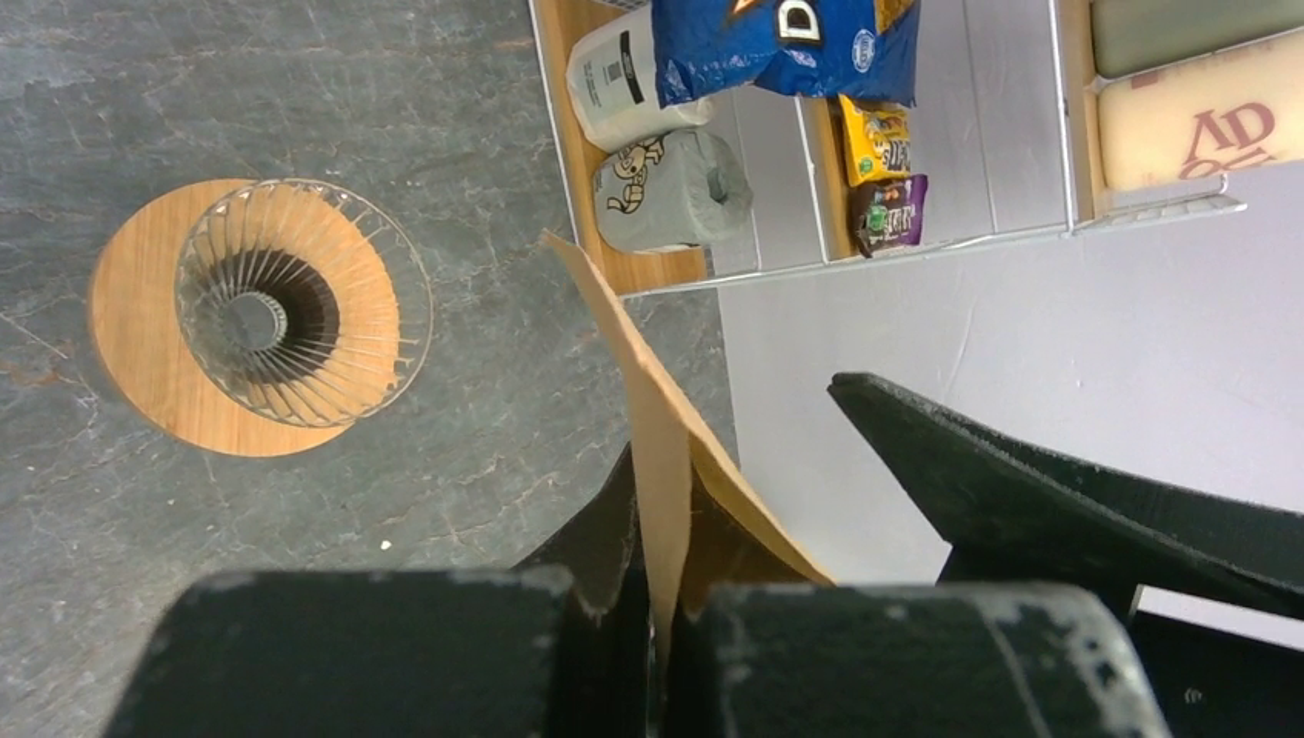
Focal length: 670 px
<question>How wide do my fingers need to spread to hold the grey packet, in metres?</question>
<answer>0.096 metres</answer>
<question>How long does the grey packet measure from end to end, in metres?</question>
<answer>0.141 metres</answer>
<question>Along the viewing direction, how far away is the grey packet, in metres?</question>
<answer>0.577 metres</answer>
